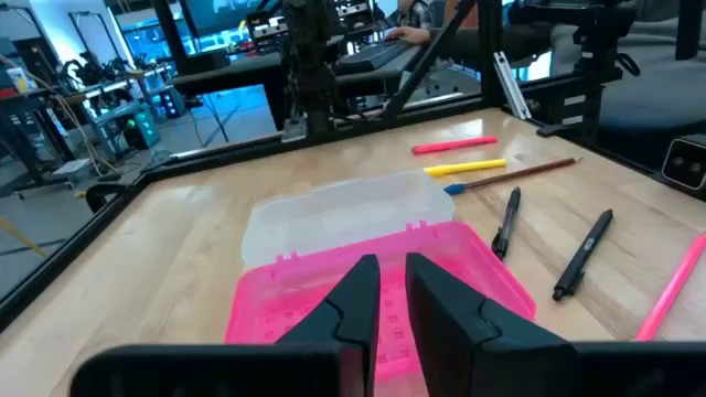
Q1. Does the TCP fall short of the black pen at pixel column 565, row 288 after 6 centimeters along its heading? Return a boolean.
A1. true

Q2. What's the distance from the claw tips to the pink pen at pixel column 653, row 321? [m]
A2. Distance from the claw tips to the pink pen at pixel column 653, row 321 is estimated at 0.247 meters.

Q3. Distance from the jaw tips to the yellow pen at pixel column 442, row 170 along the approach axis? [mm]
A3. Projected onto the approach axis, the distance from the fingertips to the yellow pen at pixel column 442, row 170 comes to 402 millimeters.

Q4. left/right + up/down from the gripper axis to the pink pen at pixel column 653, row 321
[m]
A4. In the gripper's own frame, pointing the fingers straight at the pink pen at pixel column 653, row 321 calls for a shift of 0.196 meters to the right and 0.106 meters down.

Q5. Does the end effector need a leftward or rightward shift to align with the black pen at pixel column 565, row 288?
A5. The lateral correction needed for the black pen at pixel column 565, row 288 is to the right.

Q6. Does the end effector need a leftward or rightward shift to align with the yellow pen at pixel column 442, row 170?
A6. For alignment with the yellow pen at pixel column 442, row 170, the direction of travel is right.

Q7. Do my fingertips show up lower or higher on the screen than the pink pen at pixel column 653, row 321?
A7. The fingertips are higher in the 2D image.

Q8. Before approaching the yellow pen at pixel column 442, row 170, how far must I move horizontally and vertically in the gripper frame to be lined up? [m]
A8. To line the gripper up with the yellow pen at pixel column 442, row 170 in its own frame, it should move 0.113 meters to the right and 0.077 meters down.

